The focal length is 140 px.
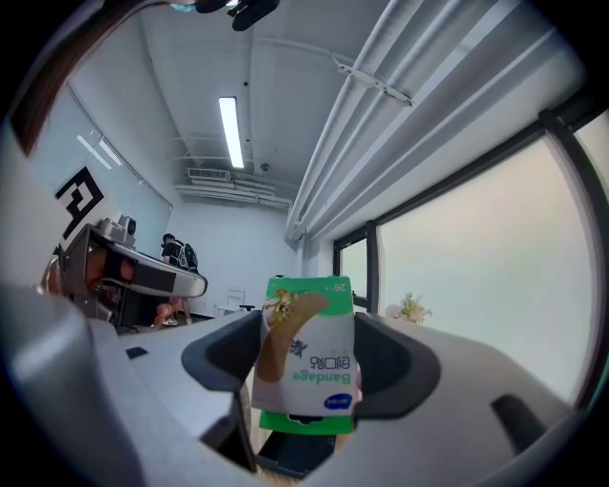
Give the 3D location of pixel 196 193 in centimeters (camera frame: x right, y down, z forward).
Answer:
(-252.3, -112.3, 268.5)

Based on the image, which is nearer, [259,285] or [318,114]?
[318,114]

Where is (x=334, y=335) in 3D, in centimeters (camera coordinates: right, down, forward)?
(1.8, 6.2, 8.6)

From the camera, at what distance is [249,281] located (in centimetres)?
292.5

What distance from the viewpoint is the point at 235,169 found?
281.9 centimetres

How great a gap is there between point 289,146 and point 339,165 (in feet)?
5.604

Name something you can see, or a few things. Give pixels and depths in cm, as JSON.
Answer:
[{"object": "green-and-white package", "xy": [306, 362], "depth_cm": 7.7}]

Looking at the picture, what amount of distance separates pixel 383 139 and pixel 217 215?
11.379 feet

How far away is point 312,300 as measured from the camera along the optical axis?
100 millimetres

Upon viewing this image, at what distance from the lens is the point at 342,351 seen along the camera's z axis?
0.079m

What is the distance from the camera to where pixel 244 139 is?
211.6 centimetres

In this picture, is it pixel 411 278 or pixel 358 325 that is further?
pixel 411 278

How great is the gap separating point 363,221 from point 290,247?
6.682ft

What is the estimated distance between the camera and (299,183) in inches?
125.61

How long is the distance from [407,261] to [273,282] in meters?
1.302

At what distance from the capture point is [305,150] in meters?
2.329

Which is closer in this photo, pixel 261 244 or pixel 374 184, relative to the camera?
pixel 374 184

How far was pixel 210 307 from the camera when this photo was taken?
101.98 inches
